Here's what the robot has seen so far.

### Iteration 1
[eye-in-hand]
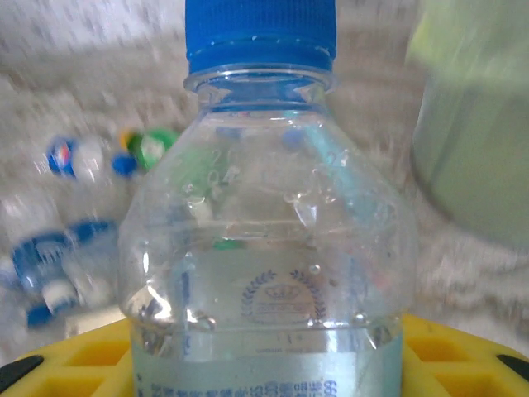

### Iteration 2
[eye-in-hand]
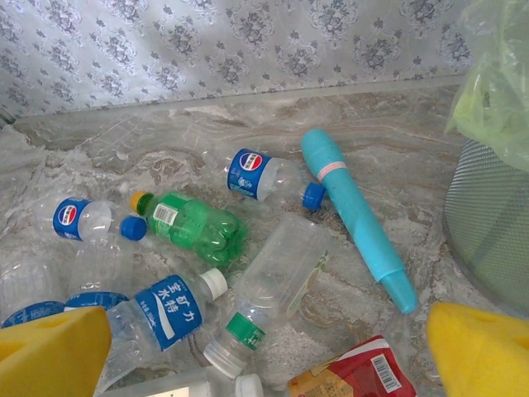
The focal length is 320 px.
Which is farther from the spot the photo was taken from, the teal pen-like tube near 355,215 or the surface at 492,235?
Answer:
The teal pen-like tube near 355,215.
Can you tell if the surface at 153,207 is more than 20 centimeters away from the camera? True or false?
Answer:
True.
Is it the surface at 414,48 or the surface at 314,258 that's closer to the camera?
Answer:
The surface at 314,258.
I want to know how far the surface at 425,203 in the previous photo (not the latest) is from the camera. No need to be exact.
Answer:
35 centimeters.
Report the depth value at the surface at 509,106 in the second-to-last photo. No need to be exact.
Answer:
18 centimeters.
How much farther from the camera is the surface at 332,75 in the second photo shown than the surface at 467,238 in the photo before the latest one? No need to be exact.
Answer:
18 centimeters.
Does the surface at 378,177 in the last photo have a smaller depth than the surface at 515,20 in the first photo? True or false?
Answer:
False.
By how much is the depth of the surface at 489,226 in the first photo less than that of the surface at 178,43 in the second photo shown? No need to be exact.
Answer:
20 centimeters.
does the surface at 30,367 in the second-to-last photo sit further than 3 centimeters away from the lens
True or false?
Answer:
True.
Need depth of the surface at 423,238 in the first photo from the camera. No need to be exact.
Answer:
34 centimeters.
